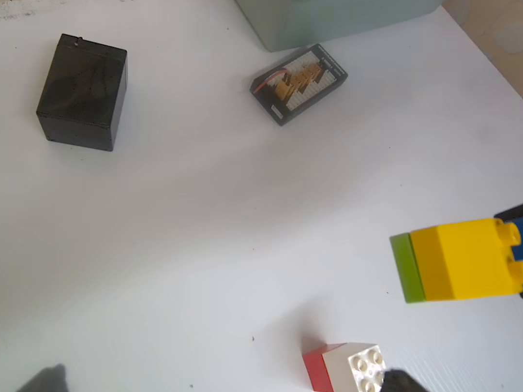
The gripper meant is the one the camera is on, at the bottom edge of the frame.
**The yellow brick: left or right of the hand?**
Pretty sure it's right.

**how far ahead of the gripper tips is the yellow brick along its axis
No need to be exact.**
54 mm in the pointing direction.

